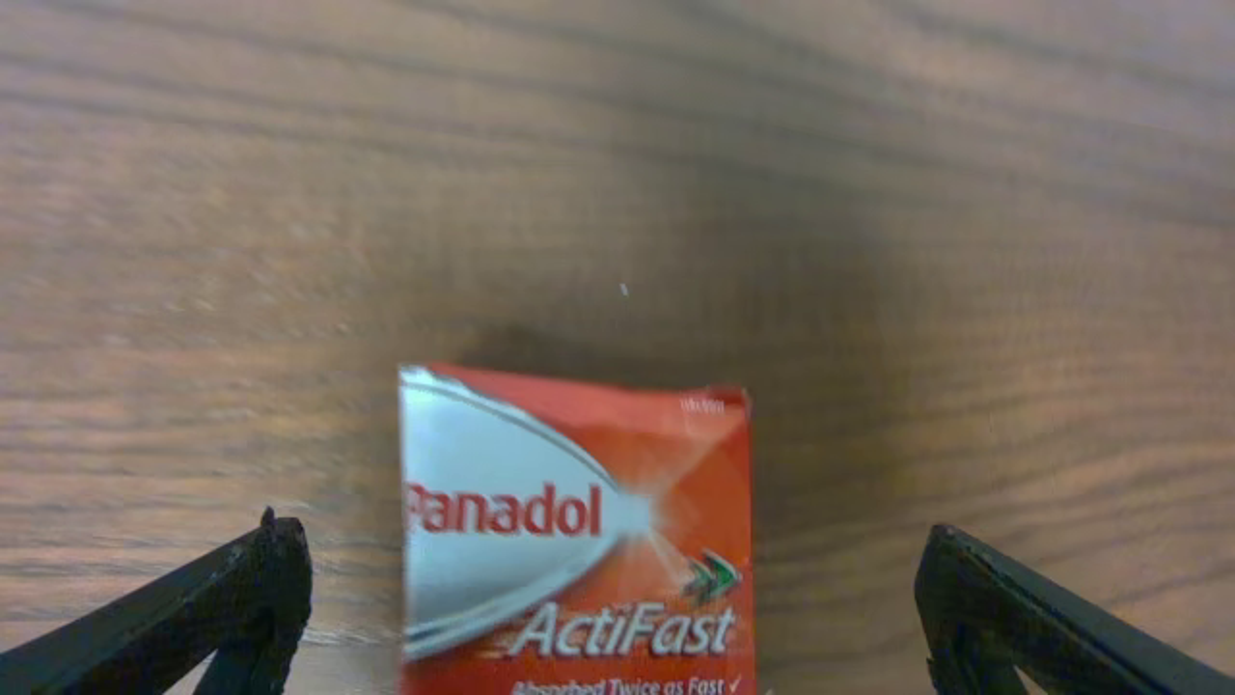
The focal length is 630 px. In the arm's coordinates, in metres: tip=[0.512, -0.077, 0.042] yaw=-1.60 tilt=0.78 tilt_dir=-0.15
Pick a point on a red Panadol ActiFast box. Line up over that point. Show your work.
Red Panadol ActiFast box: at (576, 531)
Going straight down, the gripper lands at: (599, 574)
Error right in the image ≈ -0.004 m
Error up in the image ≈ 0.007 m
Image right, in the arm's axes = (cos(yaw), sin(yaw)) = (cos(-1.60), sin(-1.60)) = (-0.029, -1.000)
Image up, in the arm's axes = (-sin(yaw), cos(yaw)) = (1.000, -0.029)
Move = error right × image right + error up × image up = -0.004 × (-0.029, -1.000) + 0.007 × (1.000, -0.029) = (0.007, 0.004) m
Target = tip + move = (0.512, -0.077) + (0.007, 0.004) = (0.519, -0.073) m
Length of the move = √(0.007² + 0.004²) = 0.008 m
Lined up already (within 0.02 m)? 0.008 < 0.02, so yes
